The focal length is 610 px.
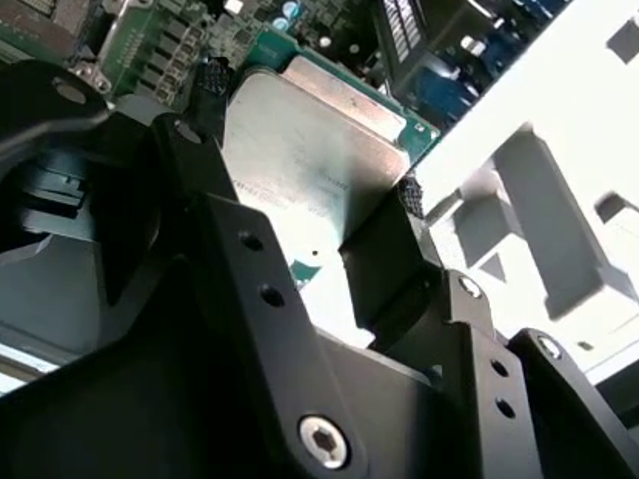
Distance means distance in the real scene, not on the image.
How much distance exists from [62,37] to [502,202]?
275 mm

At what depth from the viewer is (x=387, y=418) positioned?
89mm

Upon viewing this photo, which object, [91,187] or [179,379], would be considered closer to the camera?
[179,379]

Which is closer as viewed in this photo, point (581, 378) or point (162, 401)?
point (162, 401)

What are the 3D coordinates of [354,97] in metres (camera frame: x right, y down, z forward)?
(0.008, -0.034, 0.151)

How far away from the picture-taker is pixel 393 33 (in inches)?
10.28

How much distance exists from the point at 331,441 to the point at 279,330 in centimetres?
1.6

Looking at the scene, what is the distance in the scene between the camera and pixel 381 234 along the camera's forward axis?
0.153m

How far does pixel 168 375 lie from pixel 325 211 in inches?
3.33

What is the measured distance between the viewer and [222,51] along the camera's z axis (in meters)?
0.327

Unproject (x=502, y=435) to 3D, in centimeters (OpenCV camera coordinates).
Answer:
(2.7, 2.9, 9.0)

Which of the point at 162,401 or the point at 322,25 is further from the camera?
the point at 322,25

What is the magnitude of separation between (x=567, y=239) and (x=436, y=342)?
22.0cm

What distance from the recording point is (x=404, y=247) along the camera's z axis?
145mm

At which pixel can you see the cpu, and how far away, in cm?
(307, 153), 14.7 cm

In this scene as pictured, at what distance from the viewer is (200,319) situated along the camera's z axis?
0.083m

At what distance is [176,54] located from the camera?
0.325 m

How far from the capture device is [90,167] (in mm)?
104
